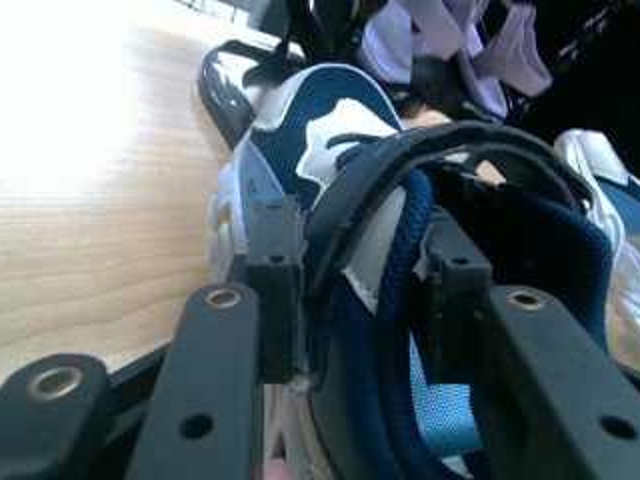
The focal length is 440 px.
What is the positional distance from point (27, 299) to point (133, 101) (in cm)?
18.5

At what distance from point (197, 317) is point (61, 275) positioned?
154 millimetres

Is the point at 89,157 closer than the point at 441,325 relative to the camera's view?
No

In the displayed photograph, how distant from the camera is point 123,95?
312 mm

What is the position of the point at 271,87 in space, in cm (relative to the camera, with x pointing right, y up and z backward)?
(-5.1, 16.0, -45.3)

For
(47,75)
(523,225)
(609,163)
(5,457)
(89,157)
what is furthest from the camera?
(609,163)

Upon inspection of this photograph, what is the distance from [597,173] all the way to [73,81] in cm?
41.0

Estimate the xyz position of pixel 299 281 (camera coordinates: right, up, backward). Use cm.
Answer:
(-0.4, -0.8, -8.6)

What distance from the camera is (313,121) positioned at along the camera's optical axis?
165 mm

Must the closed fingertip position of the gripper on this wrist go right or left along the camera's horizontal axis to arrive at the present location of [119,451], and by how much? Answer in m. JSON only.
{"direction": "left", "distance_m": 0.034}

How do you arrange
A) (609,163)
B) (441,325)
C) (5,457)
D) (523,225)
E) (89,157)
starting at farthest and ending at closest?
(609,163) > (89,157) > (523,225) > (441,325) > (5,457)

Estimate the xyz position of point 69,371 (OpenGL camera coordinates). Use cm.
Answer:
(-3.6, -1.9, -6.1)

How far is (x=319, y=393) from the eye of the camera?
0.302ft

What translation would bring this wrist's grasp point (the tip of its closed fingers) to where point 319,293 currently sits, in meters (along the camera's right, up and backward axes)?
(-0.005, -0.015, 0.022)

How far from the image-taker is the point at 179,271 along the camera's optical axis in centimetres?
22.8

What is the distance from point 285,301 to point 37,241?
0.170 m

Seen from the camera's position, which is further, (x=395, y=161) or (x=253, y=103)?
(x=253, y=103)

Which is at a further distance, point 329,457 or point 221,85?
point 221,85

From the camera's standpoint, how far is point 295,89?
0.559 feet

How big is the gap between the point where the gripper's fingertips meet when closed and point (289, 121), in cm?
6.9

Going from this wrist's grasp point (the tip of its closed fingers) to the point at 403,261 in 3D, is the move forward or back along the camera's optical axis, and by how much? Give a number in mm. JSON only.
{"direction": "back", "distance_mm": 23}

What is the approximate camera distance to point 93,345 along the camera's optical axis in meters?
0.178

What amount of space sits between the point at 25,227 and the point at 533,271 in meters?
0.211

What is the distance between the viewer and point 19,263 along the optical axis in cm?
18.6

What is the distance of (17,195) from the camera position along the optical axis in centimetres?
20.9

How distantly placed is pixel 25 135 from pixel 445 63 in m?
0.315

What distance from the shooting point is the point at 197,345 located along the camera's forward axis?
0.065 metres
